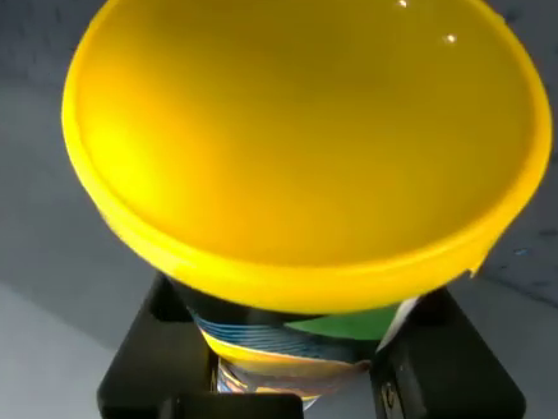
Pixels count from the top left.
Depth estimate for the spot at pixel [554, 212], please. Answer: 22.5cm
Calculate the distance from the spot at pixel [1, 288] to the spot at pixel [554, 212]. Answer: 32.6cm
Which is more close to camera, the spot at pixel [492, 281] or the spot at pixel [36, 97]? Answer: the spot at pixel [492, 281]
